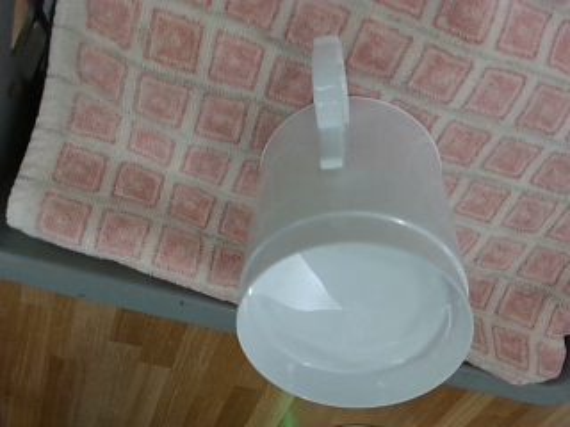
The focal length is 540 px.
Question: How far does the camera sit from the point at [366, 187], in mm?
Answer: 150 mm.

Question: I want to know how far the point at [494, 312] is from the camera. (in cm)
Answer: 25.3 cm.

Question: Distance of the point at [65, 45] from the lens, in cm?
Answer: 18.9 cm.

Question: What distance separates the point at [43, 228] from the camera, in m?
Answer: 0.207 m.

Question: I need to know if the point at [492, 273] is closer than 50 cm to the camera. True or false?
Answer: True.

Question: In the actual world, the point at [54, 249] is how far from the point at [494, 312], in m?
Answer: 0.193 m.

